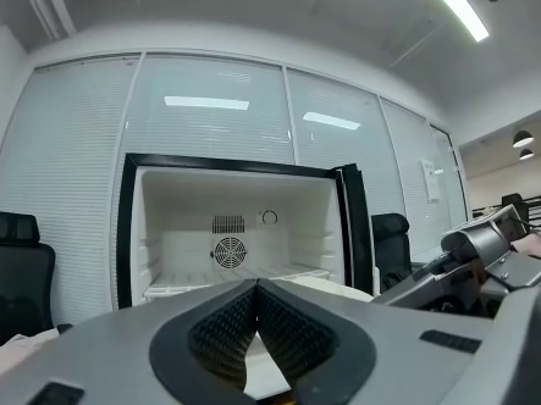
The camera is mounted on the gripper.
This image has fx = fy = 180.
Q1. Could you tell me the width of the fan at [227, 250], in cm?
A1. 7.6 cm.

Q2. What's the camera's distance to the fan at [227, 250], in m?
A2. 0.441 m.

